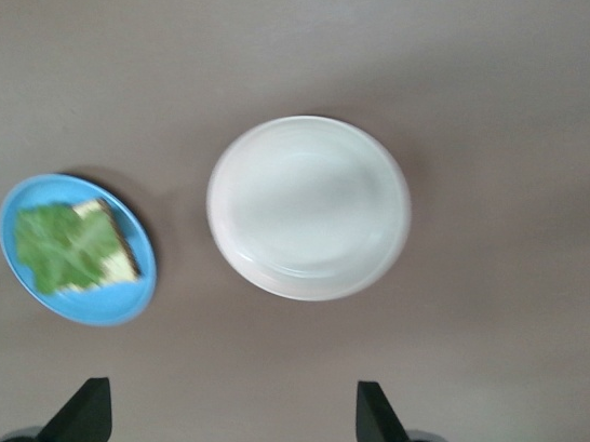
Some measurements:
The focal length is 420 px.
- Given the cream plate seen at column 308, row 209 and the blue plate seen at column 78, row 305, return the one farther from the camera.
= blue plate
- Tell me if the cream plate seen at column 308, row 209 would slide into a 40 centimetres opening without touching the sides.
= yes
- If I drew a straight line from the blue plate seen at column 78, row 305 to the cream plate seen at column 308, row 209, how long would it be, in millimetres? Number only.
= 320
